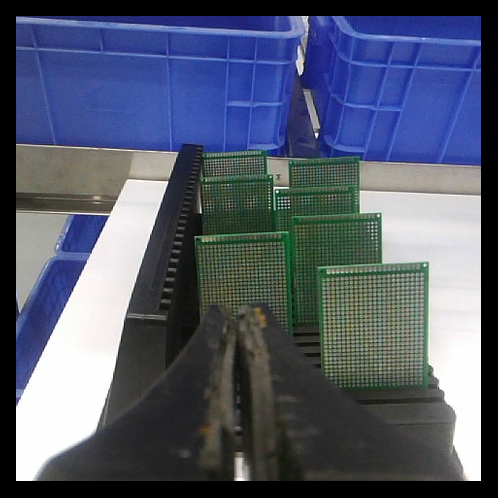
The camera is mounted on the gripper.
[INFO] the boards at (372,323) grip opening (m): 0.061
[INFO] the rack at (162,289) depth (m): 0.242
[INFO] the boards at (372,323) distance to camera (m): 0.272
